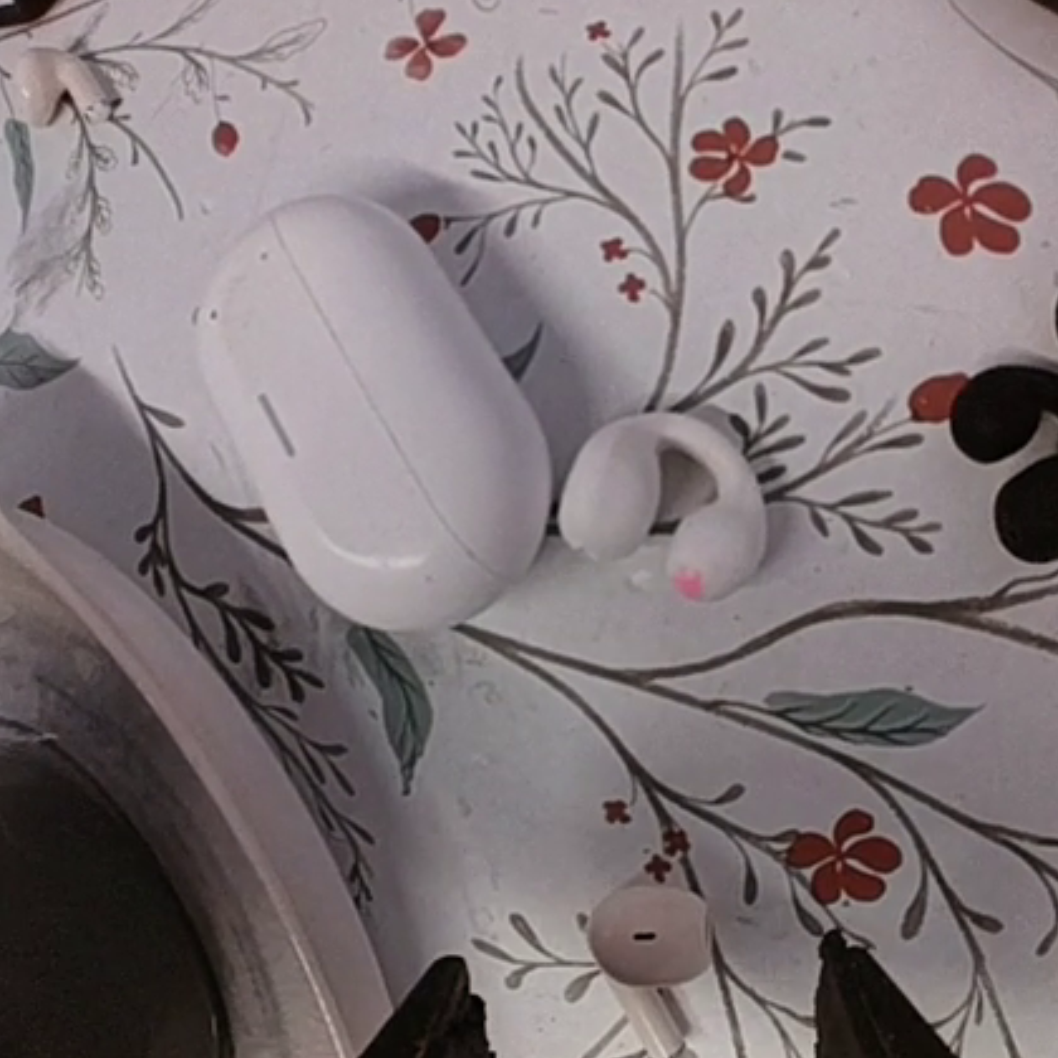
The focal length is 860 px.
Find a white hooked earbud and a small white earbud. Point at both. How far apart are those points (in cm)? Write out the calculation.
White hooked earbud: pixel (615, 482), depth ≈ 10.8 cm
Small white earbud: pixel (49, 76), depth ≈ 13.4 cm
Difference across the image ≈ 15.4 cm
Depth difference = 13.4 - 10.8 = 2.6 cm
Total distance = √(difference across the image² + depth difference²) = √(15.4² + 2.6²) = 15.6 cm
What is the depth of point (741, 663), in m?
0.118
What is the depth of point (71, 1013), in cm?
9.4
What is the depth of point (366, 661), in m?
0.129
